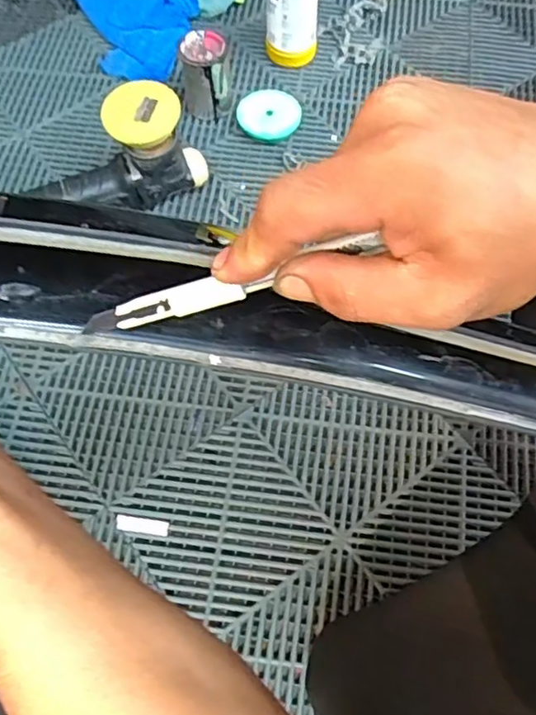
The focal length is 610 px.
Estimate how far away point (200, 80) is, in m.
0.894
